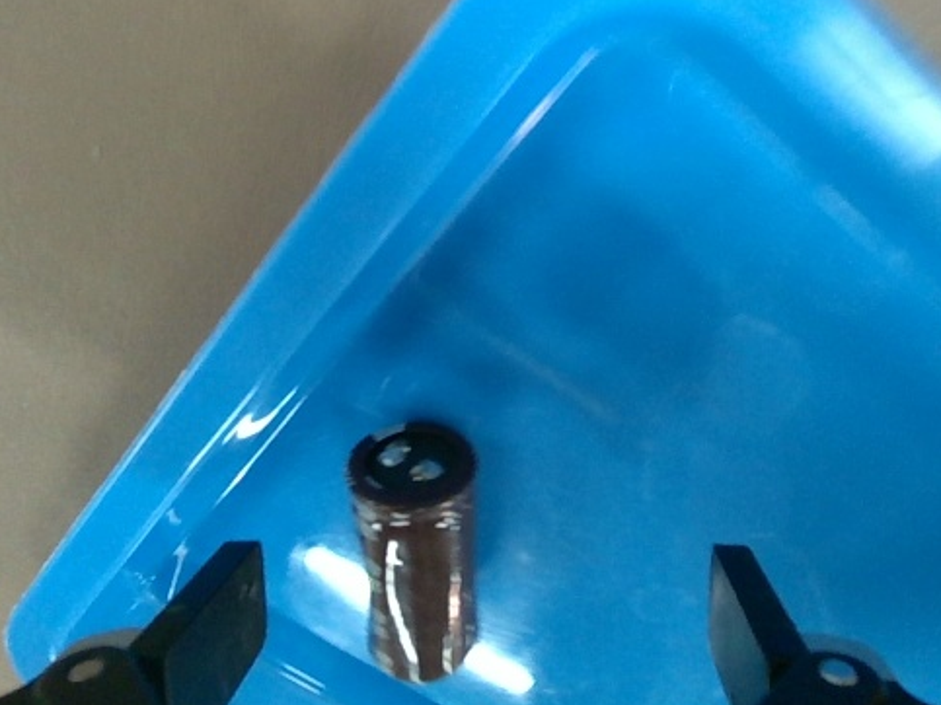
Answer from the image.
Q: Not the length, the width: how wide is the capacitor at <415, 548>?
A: 1 inch.
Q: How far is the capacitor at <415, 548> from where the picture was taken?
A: 6 inches.
